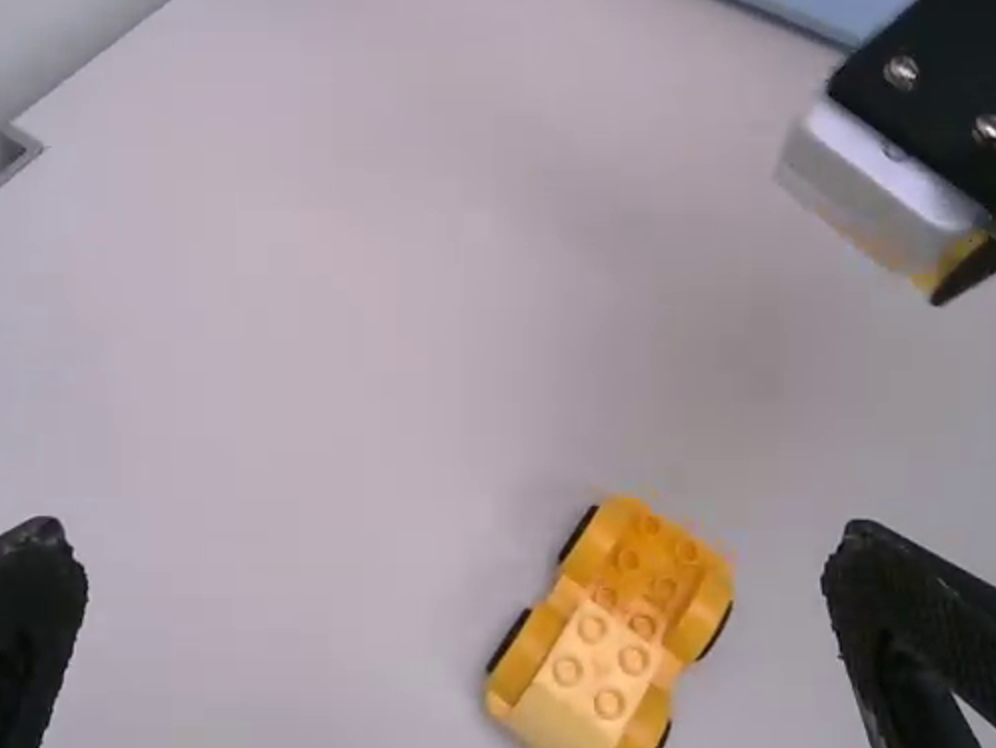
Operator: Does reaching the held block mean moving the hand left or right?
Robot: right
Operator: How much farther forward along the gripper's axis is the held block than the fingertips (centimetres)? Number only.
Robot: 7.9
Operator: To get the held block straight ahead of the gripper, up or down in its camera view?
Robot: up
